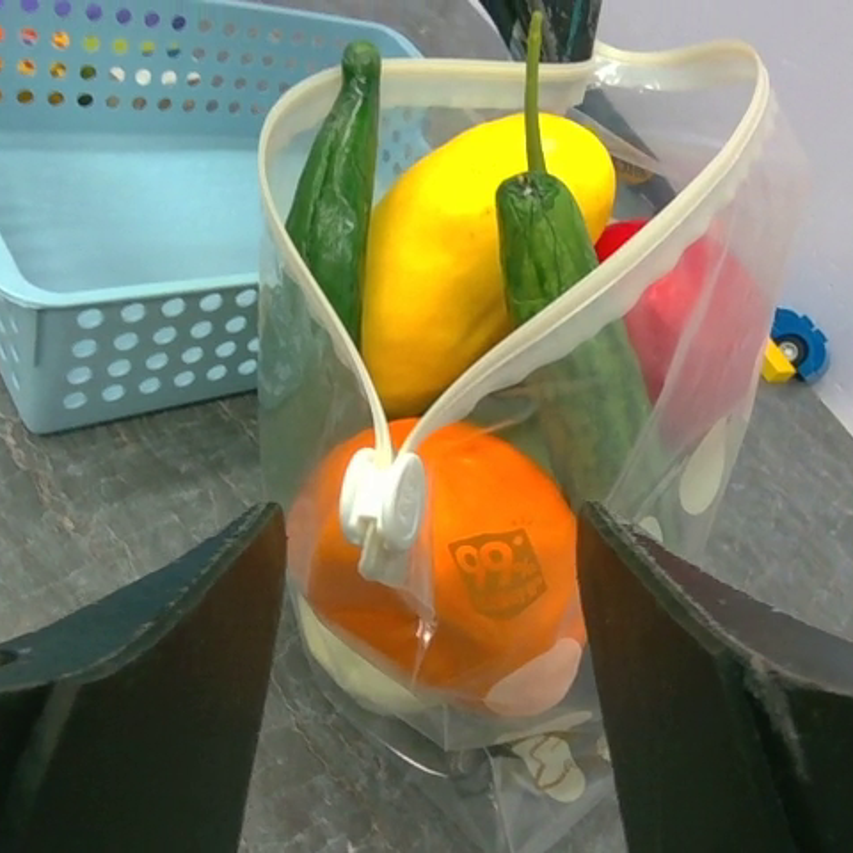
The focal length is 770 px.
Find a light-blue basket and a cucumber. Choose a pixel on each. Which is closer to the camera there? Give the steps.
Light-blue basket: pixel (79, 107), depth ~ 40.5 cm
Cucumber: pixel (324, 221), depth ~ 18.6 cm
Depths: 18.6 < 40.5
Answer: cucumber
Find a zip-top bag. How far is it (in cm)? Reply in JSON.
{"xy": [523, 416], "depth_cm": 16.6}
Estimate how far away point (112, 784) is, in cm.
7.0
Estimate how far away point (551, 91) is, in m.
0.22
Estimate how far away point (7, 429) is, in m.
0.30
